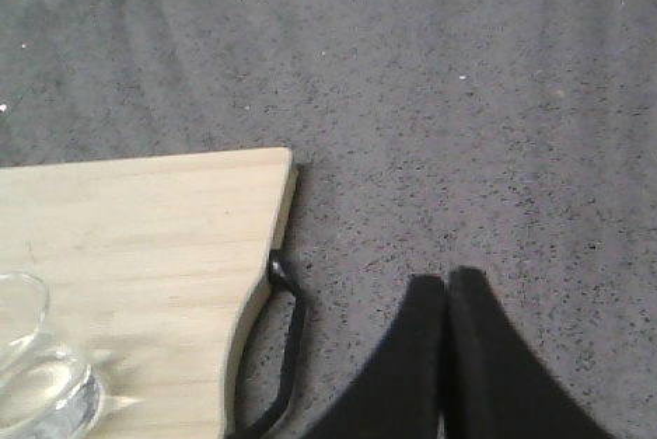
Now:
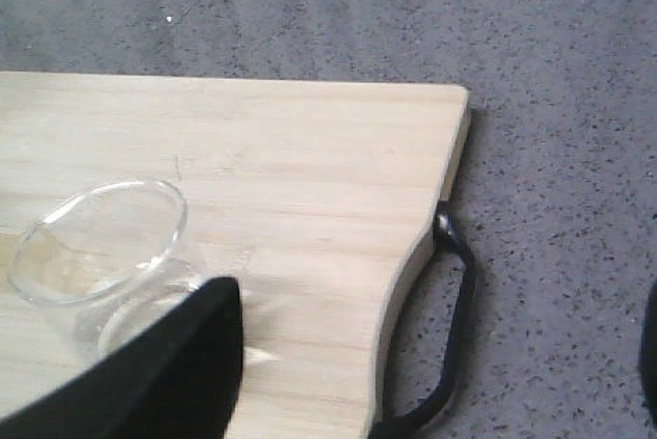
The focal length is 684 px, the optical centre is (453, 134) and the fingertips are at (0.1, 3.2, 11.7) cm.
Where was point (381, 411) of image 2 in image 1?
[233, 426]
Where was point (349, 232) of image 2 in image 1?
[194, 287]
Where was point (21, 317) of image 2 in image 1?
out of view
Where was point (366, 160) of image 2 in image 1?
[205, 223]
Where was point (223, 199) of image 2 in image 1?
[78, 275]
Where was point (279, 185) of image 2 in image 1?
[129, 256]
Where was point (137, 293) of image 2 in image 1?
[11, 367]
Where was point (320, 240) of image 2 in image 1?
[169, 298]
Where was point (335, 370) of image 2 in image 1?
[190, 401]
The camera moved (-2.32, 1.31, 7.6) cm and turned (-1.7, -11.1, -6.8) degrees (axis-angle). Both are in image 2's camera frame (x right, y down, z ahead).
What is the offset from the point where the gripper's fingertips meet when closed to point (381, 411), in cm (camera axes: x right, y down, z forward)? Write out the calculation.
Same point in image 1: (233, 426)
Lens distortion: small
With the camera's turn undone = (233, 426) rotated by (1.7, 11.1, 6.8) degrees = (344, 371)
Shift in y = 371 - 411 = -40 px
Pixels from centre = 371 - 134 = 237 px
Depth = (focal length * move down - pixels from centre * move ahead) / shift = (684 * 1.31 - 237 * 7.6) / (-40) = (896.04 - 1801.2) / (-40) = -905.16 / (-40) = 22.6 cm
Right of the camera = (x - centre x) * depth / focal length = (381 - 453) * 22.6 / 684 = -2.4 cm
Down from the camera = (y - centre y) * depth / focal length = (411 - 134) * 22.6 / 684 = 9.2 cm
Offset = (right, down, depth) - fingertips = (-2.4, 9.2, 22.6) - (0.1, 3.2, 11.7) = (-2.5, 6.0, 10.9) cm
Between the fingers? no
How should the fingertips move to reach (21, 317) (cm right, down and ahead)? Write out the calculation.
Same point in image 1: out of view, so can't triangulate
Estimated depth ≈ 25.7 cm
Right of the camera ≈ -16.0 cm
Down from the camera ≈ 6.8 cm
Offset = (right, down, depth) - fingertips = (-16.0, 6.8, 25.7) - (0.1, 3.2, 11.7) = (-16.1, 3.6, 14.0) cm
Between the fingers? no
